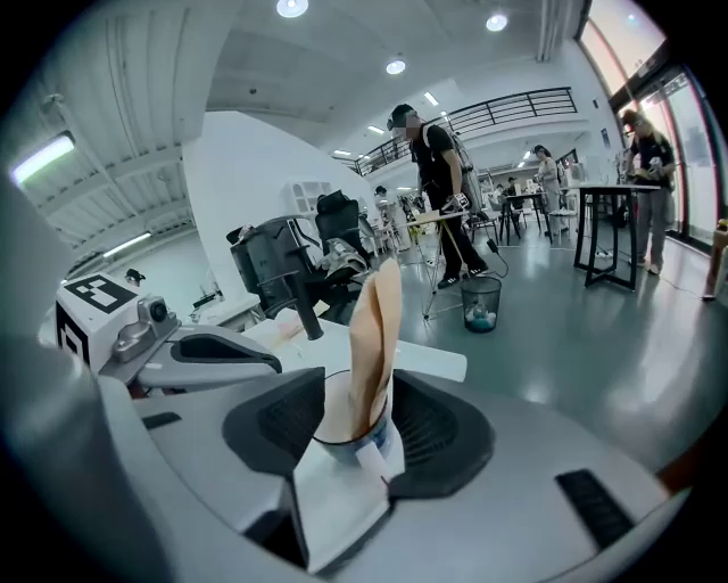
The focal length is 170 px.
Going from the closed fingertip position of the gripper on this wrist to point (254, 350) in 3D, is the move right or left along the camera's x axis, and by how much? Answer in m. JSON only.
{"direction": "left", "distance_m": 0.082}

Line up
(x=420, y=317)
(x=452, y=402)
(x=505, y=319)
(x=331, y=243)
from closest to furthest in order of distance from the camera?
(x=452, y=402) → (x=505, y=319) → (x=420, y=317) → (x=331, y=243)

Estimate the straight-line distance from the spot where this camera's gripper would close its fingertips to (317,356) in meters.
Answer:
0.285

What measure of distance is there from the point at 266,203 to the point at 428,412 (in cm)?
326.8

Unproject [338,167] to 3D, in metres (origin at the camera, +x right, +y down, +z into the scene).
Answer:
(-0.593, -2.896, 3.618)

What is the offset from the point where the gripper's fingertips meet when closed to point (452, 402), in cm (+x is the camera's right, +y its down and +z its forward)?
(5.0, 0.2, -3.8)

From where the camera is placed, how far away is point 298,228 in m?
1.630

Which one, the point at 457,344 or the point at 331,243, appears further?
the point at 331,243

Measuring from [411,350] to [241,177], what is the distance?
3.311 metres

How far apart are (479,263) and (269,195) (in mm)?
3229

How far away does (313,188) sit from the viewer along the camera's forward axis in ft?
9.886

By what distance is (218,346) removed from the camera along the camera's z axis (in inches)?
4.62

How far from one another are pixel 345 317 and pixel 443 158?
1.542 m

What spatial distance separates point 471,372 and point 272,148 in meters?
4.132

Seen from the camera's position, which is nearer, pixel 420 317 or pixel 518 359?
pixel 518 359

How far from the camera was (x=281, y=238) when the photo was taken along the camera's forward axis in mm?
1503

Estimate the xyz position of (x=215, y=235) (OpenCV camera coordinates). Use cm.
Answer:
(-152.3, -55.2, 141.3)

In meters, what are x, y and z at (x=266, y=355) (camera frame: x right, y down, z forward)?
(-0.077, 0.053, 0.121)

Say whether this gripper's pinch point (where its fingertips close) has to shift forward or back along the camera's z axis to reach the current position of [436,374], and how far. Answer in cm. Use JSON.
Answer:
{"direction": "forward", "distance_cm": 12.1}

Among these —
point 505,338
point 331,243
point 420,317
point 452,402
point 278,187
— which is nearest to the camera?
point 452,402

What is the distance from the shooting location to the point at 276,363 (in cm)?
12.2

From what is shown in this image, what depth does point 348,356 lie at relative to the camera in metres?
0.327

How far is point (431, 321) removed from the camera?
3.770 ft

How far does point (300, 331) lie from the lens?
1.579 ft

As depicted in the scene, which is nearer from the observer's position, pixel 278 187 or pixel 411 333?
pixel 411 333

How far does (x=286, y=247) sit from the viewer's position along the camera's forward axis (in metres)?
1.536

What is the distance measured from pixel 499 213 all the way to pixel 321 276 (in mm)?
3162
